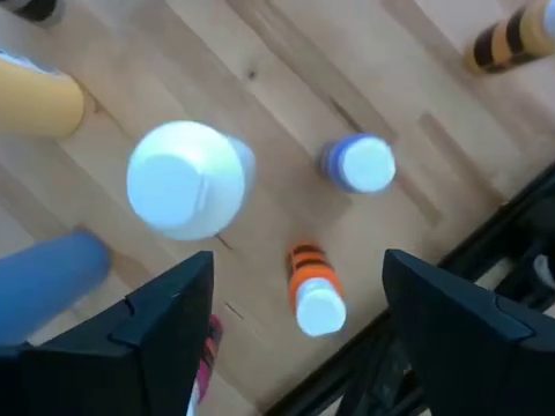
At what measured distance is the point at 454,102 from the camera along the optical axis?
0.918ft

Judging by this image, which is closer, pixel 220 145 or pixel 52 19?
pixel 220 145

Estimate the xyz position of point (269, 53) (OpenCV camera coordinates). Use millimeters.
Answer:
(-6, -114, 276)

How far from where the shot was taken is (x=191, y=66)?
27.7 cm

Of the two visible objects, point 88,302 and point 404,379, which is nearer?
point 404,379

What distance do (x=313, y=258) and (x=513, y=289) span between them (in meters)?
0.157

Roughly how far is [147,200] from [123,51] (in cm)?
19.7

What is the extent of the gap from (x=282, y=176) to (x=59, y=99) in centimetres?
16.3

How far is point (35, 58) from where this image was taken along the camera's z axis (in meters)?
0.276

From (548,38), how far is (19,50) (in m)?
0.348

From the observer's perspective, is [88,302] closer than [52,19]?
No

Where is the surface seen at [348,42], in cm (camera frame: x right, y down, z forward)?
(5.2, -12.2, 27.4)

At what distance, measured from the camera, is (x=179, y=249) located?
29.9cm

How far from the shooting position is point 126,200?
0.293 m

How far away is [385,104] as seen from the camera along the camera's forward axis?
28.1 cm

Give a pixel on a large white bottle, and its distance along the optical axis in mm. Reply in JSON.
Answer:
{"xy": [187, 179], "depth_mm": 130}

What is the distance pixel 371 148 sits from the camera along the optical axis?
189mm

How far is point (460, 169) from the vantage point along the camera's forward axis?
28.7 cm
